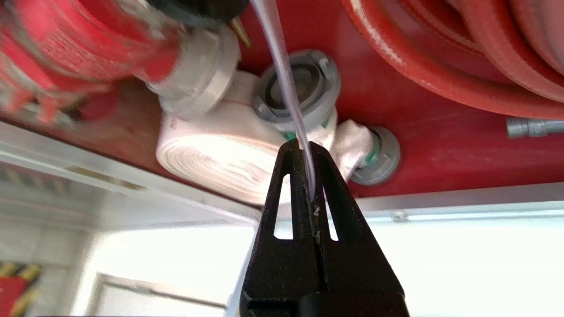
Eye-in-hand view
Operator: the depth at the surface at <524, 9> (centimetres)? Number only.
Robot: 13.2
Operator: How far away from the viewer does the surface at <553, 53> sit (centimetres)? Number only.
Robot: 14.5
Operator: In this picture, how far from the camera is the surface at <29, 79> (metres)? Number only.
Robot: 0.273
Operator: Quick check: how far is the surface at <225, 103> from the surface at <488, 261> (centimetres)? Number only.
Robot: 36.6
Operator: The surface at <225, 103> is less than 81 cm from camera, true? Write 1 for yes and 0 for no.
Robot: 1
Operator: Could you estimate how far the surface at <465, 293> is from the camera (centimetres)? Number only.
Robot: 35.1
